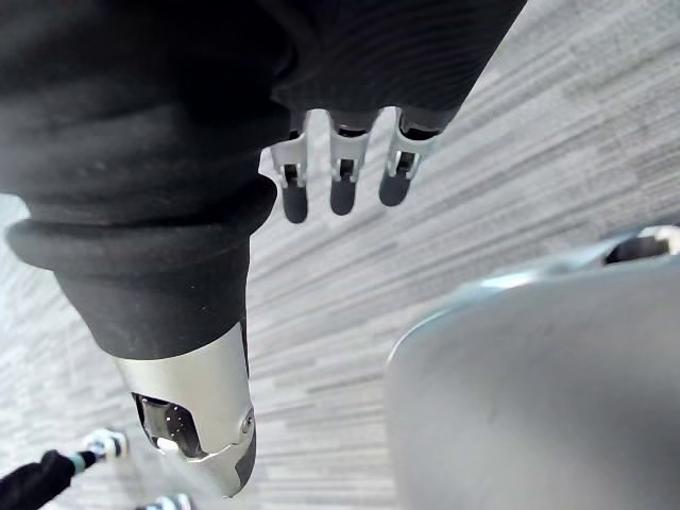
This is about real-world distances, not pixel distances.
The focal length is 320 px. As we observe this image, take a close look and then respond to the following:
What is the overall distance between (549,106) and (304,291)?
57.3cm

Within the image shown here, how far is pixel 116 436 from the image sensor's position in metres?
1.312

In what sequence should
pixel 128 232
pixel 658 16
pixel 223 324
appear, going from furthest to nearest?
pixel 658 16 > pixel 223 324 > pixel 128 232

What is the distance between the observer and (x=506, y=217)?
523 millimetres

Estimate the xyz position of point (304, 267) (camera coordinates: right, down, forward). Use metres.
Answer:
(-0.063, 0.000, 0.769)

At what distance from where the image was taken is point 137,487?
1204mm

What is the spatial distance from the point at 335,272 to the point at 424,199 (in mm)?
246

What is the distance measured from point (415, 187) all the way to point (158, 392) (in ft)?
1.943

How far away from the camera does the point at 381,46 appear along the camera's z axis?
4.63 inches

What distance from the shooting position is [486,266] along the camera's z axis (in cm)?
53.8

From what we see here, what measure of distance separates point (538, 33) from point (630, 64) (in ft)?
0.457

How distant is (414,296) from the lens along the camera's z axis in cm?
60.8

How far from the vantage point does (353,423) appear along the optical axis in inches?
27.15

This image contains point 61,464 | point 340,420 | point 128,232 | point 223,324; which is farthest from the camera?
point 61,464

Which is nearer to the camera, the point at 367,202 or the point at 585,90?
the point at 585,90

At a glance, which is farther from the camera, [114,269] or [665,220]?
[665,220]

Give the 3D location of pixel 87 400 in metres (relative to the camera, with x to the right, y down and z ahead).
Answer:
(-1.144, 0.625, 1.509)

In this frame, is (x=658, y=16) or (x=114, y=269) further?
(x=658, y=16)

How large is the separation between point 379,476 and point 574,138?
69.2 centimetres

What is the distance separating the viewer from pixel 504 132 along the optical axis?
0.525 meters

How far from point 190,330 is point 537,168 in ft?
1.888

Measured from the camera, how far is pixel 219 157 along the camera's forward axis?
0.188ft

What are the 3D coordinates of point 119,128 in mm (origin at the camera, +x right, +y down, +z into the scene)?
(-33, -21, 49)
